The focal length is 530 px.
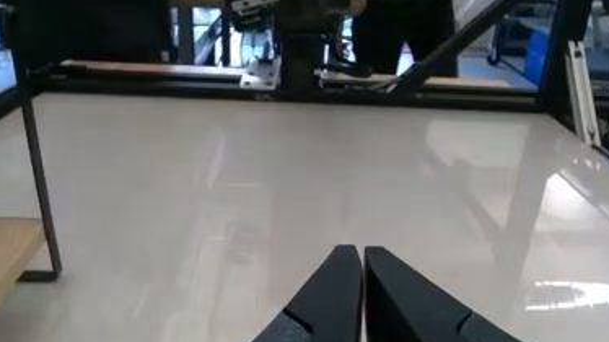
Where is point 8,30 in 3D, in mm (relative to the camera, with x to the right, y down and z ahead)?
(-162, -77, 290)

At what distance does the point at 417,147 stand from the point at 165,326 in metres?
0.40

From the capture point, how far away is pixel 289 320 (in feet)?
0.24

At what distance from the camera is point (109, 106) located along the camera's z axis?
28.40 inches

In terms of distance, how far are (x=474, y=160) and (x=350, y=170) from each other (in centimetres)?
15.3

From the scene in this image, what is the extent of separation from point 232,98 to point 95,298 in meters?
0.46

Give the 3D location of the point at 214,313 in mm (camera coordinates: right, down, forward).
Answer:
(-59, 93, 343)

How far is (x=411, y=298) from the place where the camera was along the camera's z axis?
7.9cm

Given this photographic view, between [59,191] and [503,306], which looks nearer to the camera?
[503,306]

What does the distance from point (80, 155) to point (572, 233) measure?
1.623 feet

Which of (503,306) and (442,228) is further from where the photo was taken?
(442,228)

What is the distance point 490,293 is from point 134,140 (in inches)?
16.78

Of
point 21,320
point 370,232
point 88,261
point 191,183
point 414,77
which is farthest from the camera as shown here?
point 414,77

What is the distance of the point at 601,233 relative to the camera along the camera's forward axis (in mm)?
464

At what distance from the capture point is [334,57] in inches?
30.11

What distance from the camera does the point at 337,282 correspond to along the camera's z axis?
0.09m

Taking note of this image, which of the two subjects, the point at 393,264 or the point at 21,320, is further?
the point at 21,320

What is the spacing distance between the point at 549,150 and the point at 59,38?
74.6cm

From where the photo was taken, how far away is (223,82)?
0.81 meters

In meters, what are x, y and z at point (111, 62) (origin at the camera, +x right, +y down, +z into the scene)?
(-0.319, -0.179, 0.877)

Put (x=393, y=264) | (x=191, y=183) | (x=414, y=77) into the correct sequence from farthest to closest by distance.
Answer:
1. (x=414, y=77)
2. (x=191, y=183)
3. (x=393, y=264)

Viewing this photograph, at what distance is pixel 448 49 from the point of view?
734 mm

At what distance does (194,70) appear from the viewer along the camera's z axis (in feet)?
2.78
